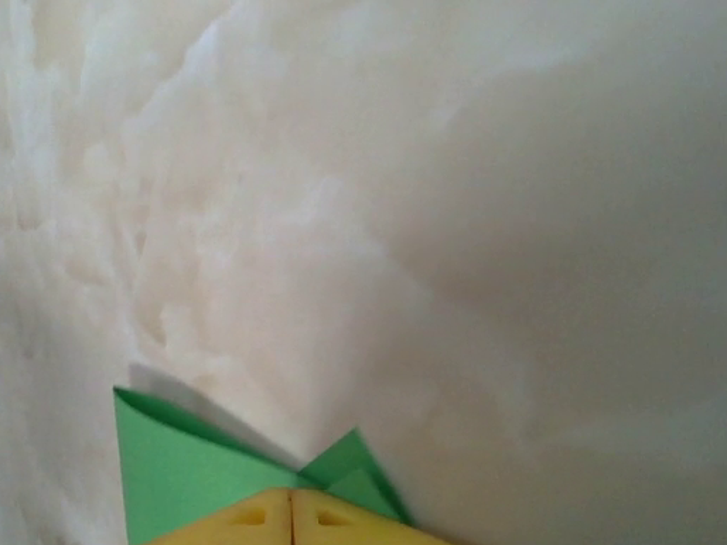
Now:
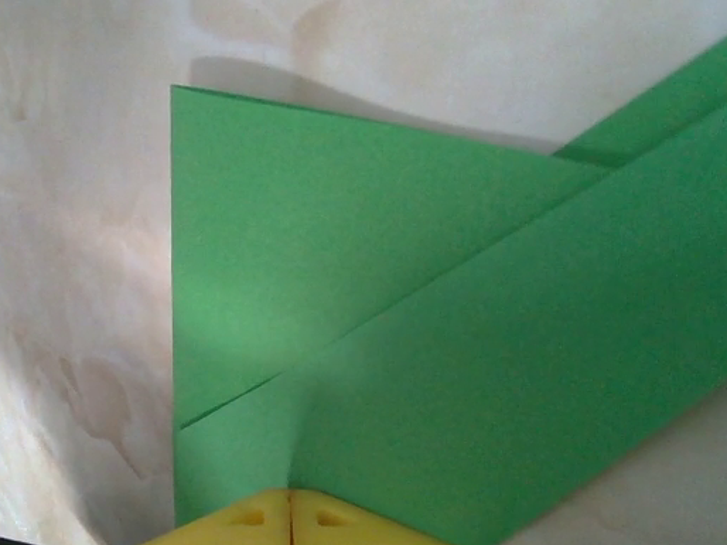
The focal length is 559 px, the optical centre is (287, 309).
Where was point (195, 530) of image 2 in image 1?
on the gripper
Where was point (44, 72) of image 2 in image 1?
[45, 335]
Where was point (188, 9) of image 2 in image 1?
[136, 342]
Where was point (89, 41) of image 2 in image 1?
[76, 331]
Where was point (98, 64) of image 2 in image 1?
[81, 347]
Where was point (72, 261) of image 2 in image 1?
[65, 468]
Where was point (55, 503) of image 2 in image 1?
out of view
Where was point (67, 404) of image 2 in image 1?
out of view
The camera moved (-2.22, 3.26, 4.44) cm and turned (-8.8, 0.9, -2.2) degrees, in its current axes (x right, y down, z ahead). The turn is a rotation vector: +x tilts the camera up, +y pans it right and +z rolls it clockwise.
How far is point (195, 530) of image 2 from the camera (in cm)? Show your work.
Same point in image 1: it moves with the camera, so can't triangulate
Depth ~ 7.6 cm
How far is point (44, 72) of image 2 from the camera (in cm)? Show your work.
Same point in image 1: (45, 335)
Lens distortion: small
Corrected for the turn = (45, 335) rotated by (8.8, -0.9, 2.2) degrees = (34, 239)
Shift in y = 239 - 72 = 167 px
Pixels from centre = 239 - 309 = -70 px
Depth = (focal length * move down - pixels from centre * move ahead) / shift = (559 * 3.26 - (-70) * 4.44) / 167 = (1822.34 - (-310.8)) / 167 = 2133.14 / 167 = 12.8 cm
